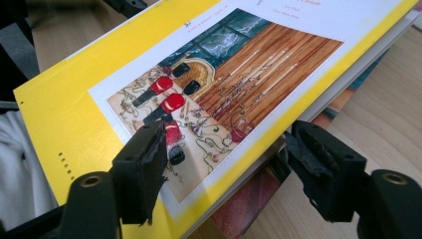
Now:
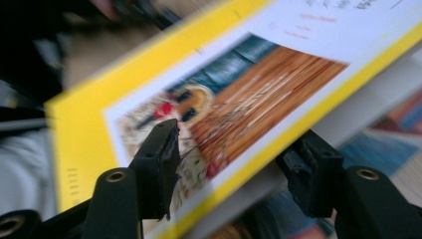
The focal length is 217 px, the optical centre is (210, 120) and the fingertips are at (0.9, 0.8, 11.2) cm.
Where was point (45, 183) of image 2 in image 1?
[26, 156]
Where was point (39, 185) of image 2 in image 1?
[19, 157]
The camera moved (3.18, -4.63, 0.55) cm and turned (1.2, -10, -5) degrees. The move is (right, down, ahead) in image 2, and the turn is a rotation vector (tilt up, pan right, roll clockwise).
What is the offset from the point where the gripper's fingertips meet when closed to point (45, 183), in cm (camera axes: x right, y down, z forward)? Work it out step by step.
In image 1: (26, 156)
Lens distortion: small
With the camera's turn undone = (26, 156) rotated by (-1.2, 10, 5) degrees = (81, 143)
Parallax in y = 143 - 183 = -40 px
Pixels from centre = 143 - 120 = 23 px
Depth = (focal length × move down - pixels from centre × move ahead) / parallax = (217 × (-4.63) - 23 × 0.55) / (-40) = (-1004.71 - 12.65) / (-40) = -1017.36 / (-40) = 25.4 cm
Right of the camera ≈ -19.6 cm
Down from the camera ≈ 7.6 cm
Offset = (right, down, depth) - fingertips = (-19.6, 7.6, 25.4) - (0.9, 0.8, 11.2) = (-20.5, 6.8, 14.2) cm
Would closing now pinch that exact spot? no
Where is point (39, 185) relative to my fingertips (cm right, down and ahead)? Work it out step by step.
In image 1: (19, 157)
Lens distortion: small
With the camera's turn undone = (19, 157) rotated by (-1.2, 10, 5) degrees = (75, 144)
Parallax in y = 144 - 185 = -41 px
Pixels from centre = 144 - 120 = 24 px
Depth = (focal length × move down - pixels from centre × move ahead) / parallax = (217 × (-4.63) - 24 × 0.55) / (-41) = (-1004.71 - 13.2) / (-41) = -1017.91 / (-41) = 24.8 cm
Right of the camera ≈ -19.8 cm
Down from the camera ≈ 7.6 cm
Offset = (right, down, depth) - fingertips = (-19.8, 7.6, 24.8) - (0.9, 0.8, 11.2) = (-20.7, 6.8, 13.6) cm
Would closing now pinch that exact spot? no
